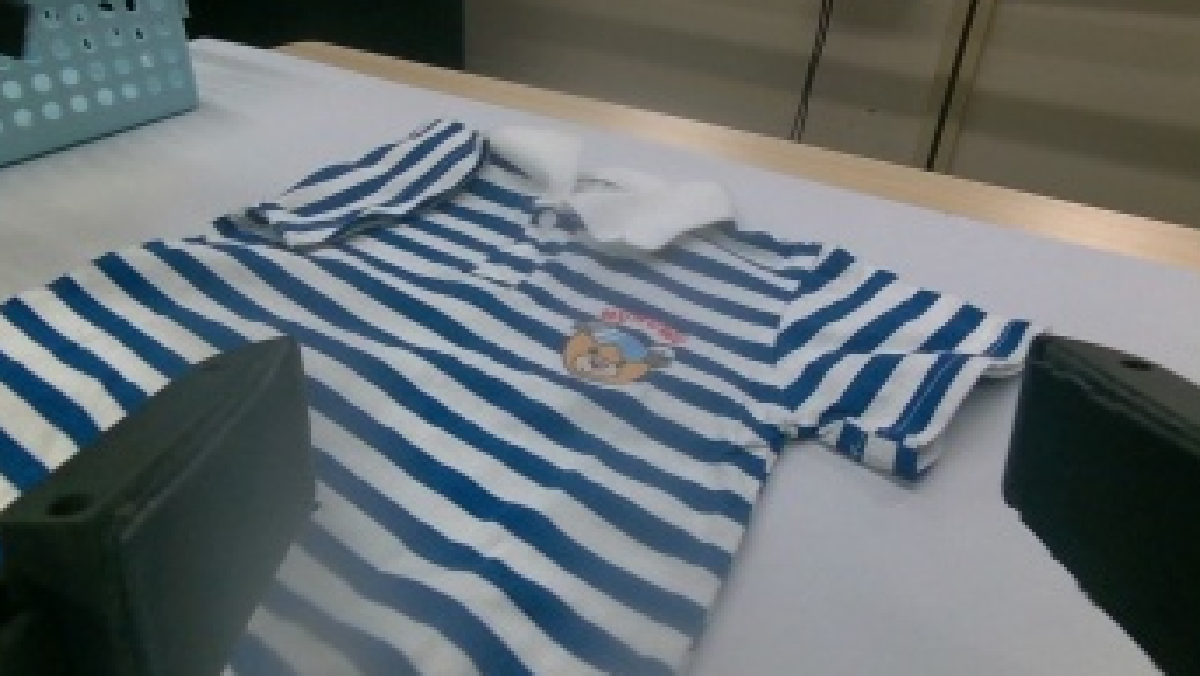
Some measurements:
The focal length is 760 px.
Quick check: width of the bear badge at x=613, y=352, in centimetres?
~3.6 centimetres
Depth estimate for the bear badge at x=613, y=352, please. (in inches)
~10.8 inches
